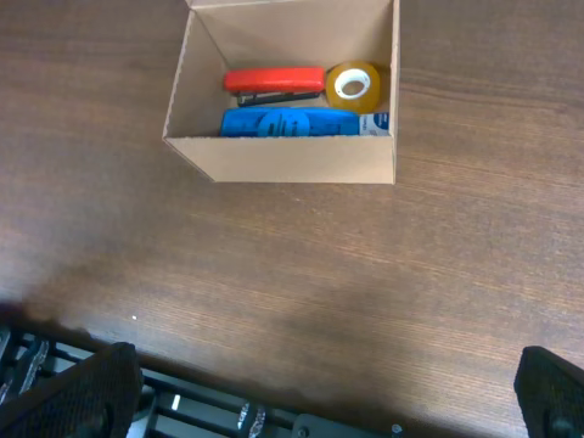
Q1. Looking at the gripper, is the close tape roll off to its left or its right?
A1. right

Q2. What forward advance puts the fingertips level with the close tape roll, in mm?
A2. 372

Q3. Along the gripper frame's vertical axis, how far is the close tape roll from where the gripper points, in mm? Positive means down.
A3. -24

